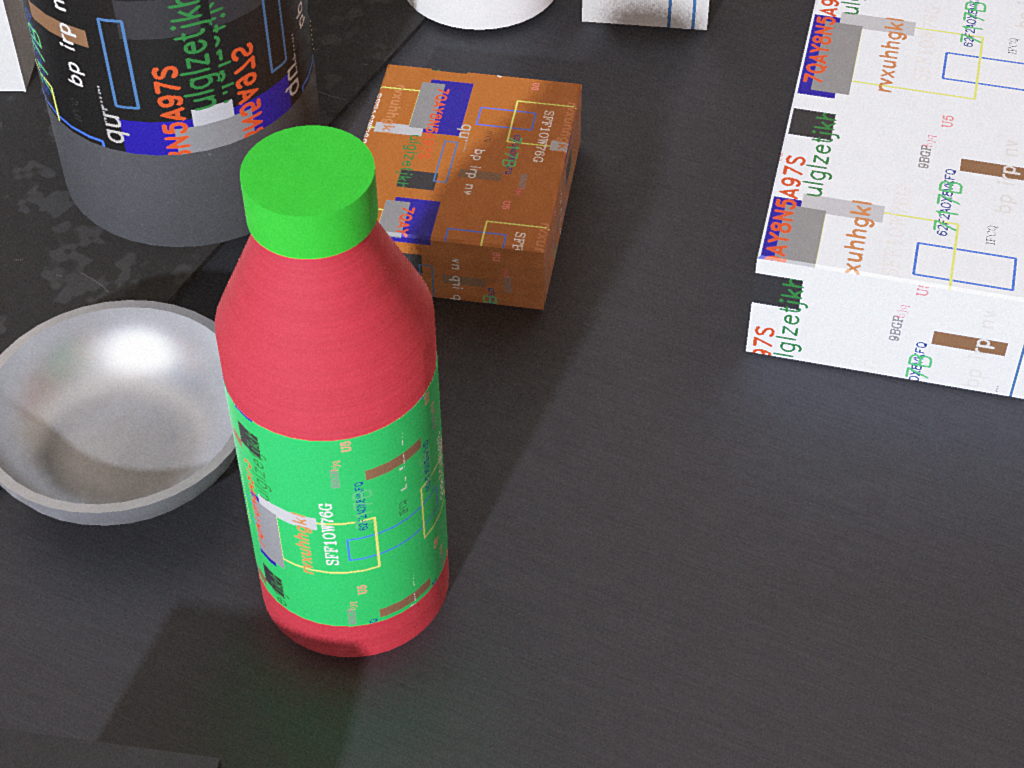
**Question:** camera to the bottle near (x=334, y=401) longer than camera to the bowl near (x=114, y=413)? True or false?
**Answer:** False

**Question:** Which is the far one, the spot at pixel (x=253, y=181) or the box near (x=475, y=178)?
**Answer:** The box near (x=475, y=178)

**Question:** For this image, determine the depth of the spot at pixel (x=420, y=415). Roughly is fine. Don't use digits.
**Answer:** Forty-seven centimetres

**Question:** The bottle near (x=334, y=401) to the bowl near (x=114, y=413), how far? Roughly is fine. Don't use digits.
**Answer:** Fifteen centimetres

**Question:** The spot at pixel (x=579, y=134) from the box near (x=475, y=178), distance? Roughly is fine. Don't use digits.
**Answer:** Six centimetres

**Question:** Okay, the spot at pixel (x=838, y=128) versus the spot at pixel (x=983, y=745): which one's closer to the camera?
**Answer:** The spot at pixel (x=983, y=745)

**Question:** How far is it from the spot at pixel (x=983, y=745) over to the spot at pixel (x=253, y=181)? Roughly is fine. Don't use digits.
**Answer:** Twenty-four centimetres

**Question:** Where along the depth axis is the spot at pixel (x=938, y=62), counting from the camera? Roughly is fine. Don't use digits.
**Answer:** Sixty-three centimetres

